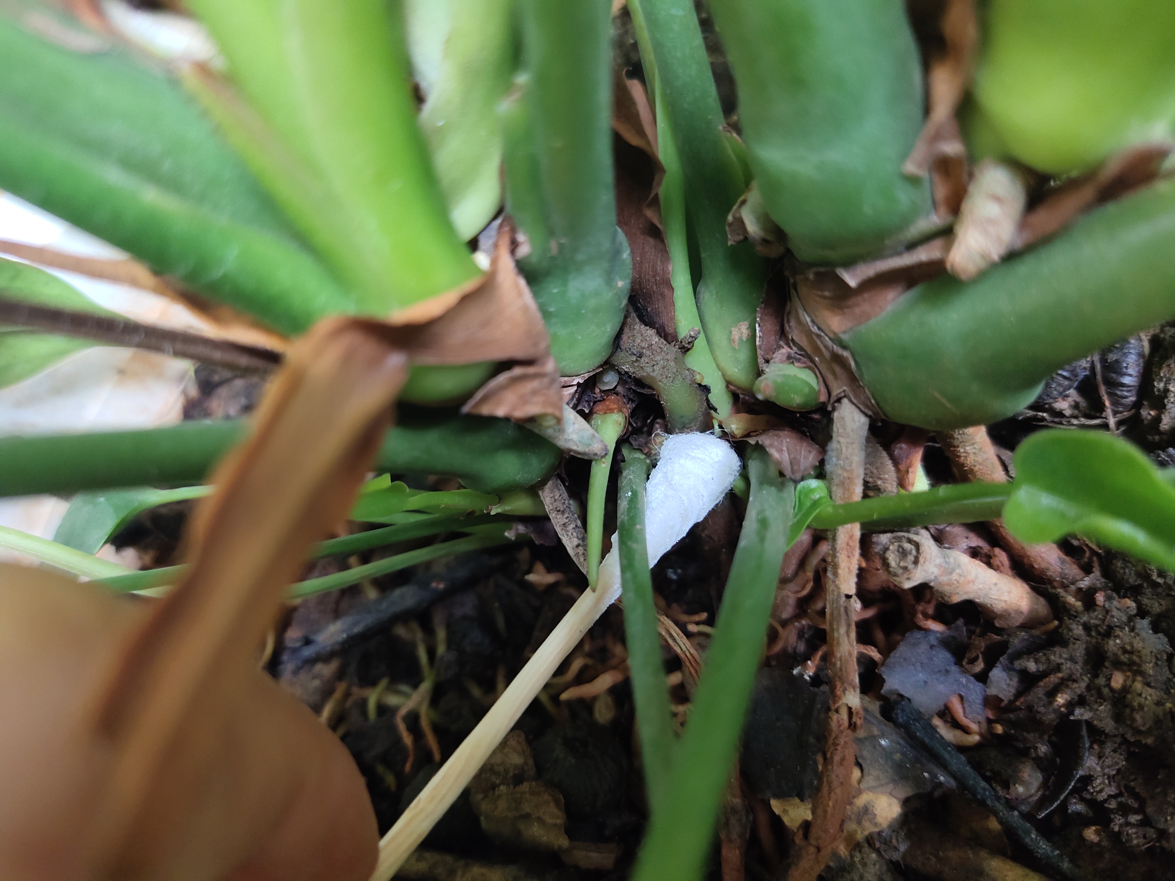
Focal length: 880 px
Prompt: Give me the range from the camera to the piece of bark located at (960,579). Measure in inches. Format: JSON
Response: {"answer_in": 2.6}

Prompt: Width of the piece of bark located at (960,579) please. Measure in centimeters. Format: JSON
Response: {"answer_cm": 0.4}

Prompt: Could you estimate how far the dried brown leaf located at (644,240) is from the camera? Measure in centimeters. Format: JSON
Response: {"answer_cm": 6.6}

